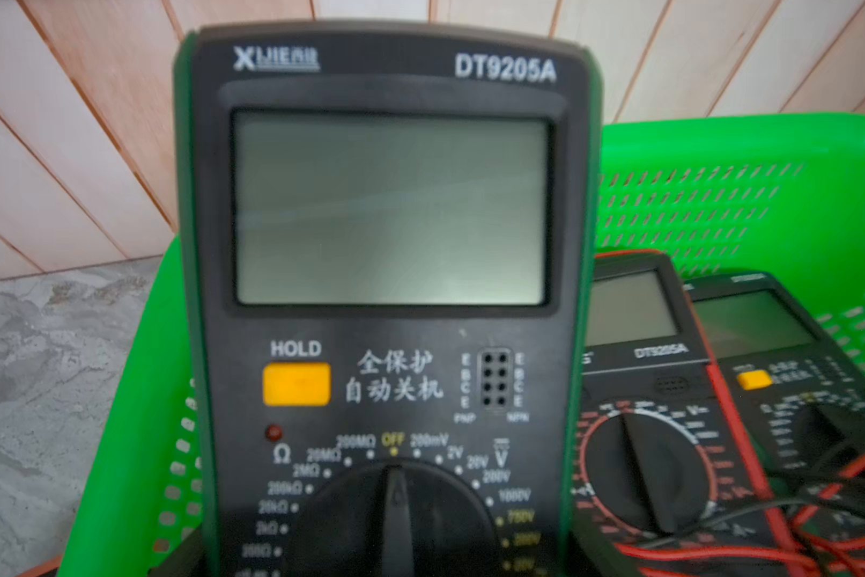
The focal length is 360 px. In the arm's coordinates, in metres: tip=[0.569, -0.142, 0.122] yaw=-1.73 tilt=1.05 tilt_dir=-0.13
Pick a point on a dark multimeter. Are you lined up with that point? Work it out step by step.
Dark multimeter: at (388, 322)
Going straight down, the gripper lands at: (390, 521)
Error right in the picture ≈ 0.002 m
Error up in the picture ≈ 0.026 m
Picture right, in the arm's axes = (cos(yaw), sin(yaw)) = (cos(-1.73), sin(-1.73)) = (-0.159, -0.987)
Picture up, in the arm's axes = (-sin(yaw), cos(yaw)) = (0.987, -0.159)
Move = error right × picture right + error up × picture up = 0.002 × (-0.159, -0.987) + 0.026 × (0.987, -0.159) = (0.025, -0.006) m
New position = tip + move = (0.569, -0.142) + (0.025, -0.006) = (0.594, -0.148) m
Distance to move = √(0.025² + (-0.006)²) = 0.026 m
Lined up (within 0.02 m)? 0.026 ≥ 0.02, so no
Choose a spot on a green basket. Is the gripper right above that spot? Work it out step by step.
Green basket: at (721, 138)
Going straight down, the gripper lands at: (390, 521)
Error right in the picture ≈ 0.159 m
Error up in the picture ≈ 0.151 m
Picture right, in the arm's axes = (cos(yaw), sin(yaw)) = (cos(-1.73), sin(-1.73)) = (-0.159, -0.987)
Picture up, in the arm's axes = (-sin(yaw), cos(yaw)) = (0.987, -0.159)
Move = error right × picture right + error up × picture up = 0.159 × (-0.159, -0.987) + 0.151 × (0.987, -0.159) = (0.124, -0.181) m
New position = tip + move = (0.569, -0.142) + (0.124, -0.181) = (0.693, -0.323) m
Distance to move = √(0.124² + (-0.181)²) = 0.219 m
Lined up (within 0.02 m)? 0.219 ≥ 0.02, so no
